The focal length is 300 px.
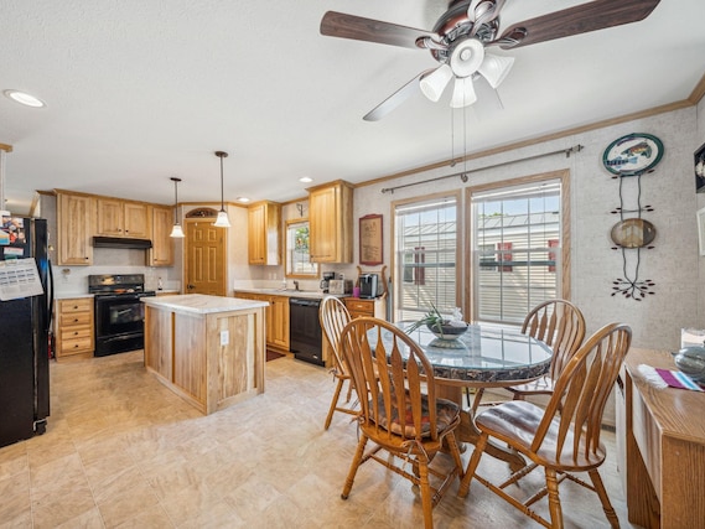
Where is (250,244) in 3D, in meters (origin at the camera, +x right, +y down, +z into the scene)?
(-1.92, -0.37, 5.52)

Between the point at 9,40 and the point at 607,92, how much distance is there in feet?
11.9

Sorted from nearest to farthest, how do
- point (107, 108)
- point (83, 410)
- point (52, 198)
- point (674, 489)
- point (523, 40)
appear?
point (674, 489) → point (523, 40) → point (107, 108) → point (83, 410) → point (52, 198)

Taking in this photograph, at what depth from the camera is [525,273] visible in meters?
3.07

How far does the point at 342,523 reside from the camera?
1.50m

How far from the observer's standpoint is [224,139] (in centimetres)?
274

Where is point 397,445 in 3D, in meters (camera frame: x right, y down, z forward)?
(0.20, 0.85, 1.43)

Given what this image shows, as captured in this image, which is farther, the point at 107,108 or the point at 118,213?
the point at 118,213

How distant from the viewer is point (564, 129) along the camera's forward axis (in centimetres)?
278

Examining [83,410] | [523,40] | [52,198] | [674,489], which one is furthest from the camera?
[52,198]

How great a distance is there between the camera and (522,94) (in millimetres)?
2205

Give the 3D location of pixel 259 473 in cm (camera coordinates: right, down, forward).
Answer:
(-58, 130, 184)

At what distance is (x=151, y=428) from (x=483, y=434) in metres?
2.42

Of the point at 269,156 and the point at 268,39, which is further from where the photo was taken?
the point at 269,156

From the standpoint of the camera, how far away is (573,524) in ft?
5.15

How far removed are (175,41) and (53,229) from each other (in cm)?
452

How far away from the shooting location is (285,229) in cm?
534

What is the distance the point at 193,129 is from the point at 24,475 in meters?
2.66

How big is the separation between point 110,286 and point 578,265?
6238mm

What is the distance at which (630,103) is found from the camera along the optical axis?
2.37m

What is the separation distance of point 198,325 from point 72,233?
348cm

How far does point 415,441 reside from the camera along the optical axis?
4.64ft

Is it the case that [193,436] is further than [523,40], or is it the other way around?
[193,436]
